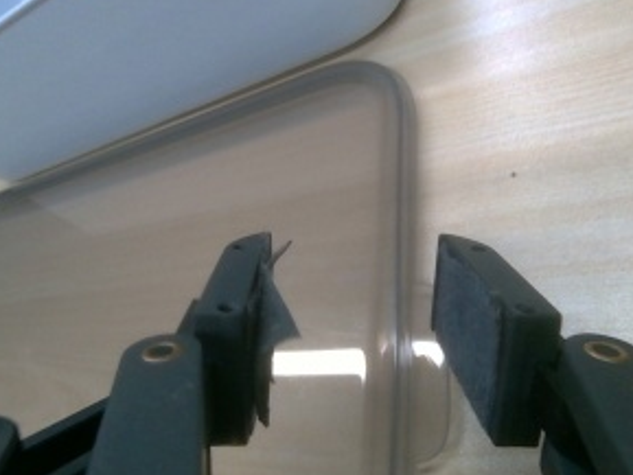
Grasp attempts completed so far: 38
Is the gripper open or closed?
Open, with nothing held.

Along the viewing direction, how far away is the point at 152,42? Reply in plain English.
The depth is 206 mm.

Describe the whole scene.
Two dark gripper fingers reach in from the bottom of the photo, and the pad on the left one looks torn or peeling. Between and beyond them is a clear plastic object with a rounded corner, resting on a pale wood-grain surface. Part of a smooth, whitish-grey object fills the upper left corner.

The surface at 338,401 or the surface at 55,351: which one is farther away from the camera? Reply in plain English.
The surface at 55,351 is further.

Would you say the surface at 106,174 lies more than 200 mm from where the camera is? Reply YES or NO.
YES.

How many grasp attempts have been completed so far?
38 grasp attempts have been completed so far.

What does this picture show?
It shows a robot gripper's two dark fingers over a clear plastic item on a light wood-grain surface, with part of a pale object at the top left.

